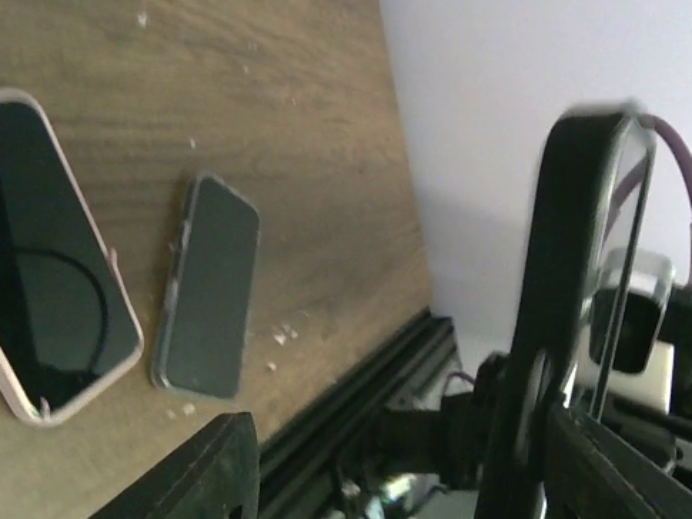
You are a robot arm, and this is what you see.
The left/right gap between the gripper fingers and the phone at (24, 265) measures 17.6 centimeters left.
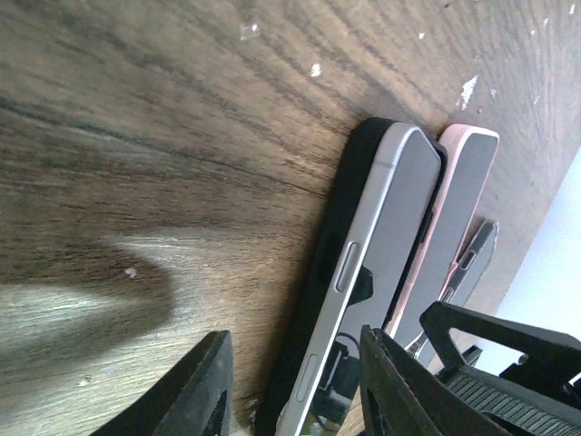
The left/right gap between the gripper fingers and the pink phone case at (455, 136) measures 7.8 centimeters right.
